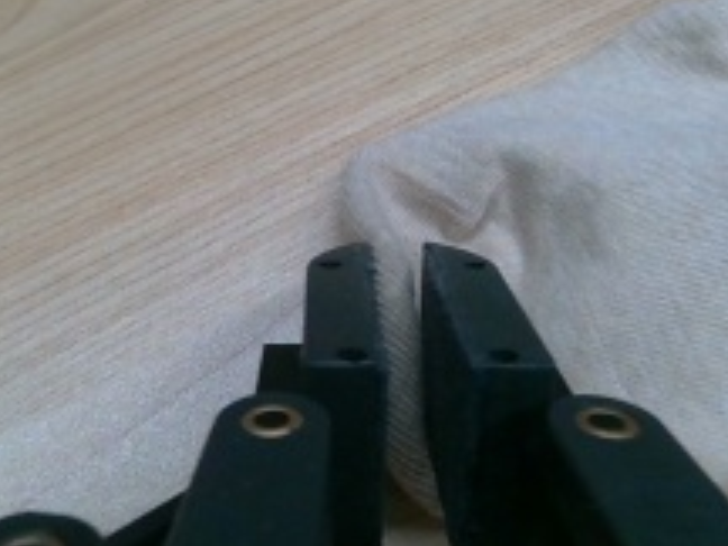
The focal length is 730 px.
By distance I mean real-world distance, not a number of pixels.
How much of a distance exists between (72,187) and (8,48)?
0.130 feet

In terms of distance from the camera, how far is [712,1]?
0.153 meters

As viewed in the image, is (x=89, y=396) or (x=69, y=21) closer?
(x=89, y=396)

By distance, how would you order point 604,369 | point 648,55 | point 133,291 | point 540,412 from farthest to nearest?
point 648,55, point 133,291, point 604,369, point 540,412

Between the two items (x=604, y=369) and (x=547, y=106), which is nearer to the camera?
(x=604, y=369)

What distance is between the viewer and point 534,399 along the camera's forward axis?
74 millimetres

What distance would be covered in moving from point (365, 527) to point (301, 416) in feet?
0.051

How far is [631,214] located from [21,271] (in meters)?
0.096

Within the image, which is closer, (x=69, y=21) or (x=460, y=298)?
(x=460, y=298)

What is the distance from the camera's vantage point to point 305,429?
6.8 cm

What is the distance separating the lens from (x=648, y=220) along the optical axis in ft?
0.347

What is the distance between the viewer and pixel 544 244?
0.352 ft

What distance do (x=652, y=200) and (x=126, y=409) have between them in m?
0.083

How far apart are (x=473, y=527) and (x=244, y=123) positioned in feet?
0.294

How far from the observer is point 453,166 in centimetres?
11.6

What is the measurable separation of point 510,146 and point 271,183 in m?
0.043

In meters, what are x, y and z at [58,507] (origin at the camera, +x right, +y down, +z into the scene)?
(-0.043, 0.033, 0.100)

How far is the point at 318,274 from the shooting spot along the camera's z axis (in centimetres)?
9.2

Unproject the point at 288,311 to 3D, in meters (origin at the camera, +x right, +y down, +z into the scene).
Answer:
(-0.013, 0.006, 0.119)

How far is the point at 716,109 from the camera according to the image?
0.430 ft

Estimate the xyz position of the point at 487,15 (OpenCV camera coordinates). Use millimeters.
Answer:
(26, -55, 158)

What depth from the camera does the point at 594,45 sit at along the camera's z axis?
0.507 ft

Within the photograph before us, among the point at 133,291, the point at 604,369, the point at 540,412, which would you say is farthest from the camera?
the point at 133,291
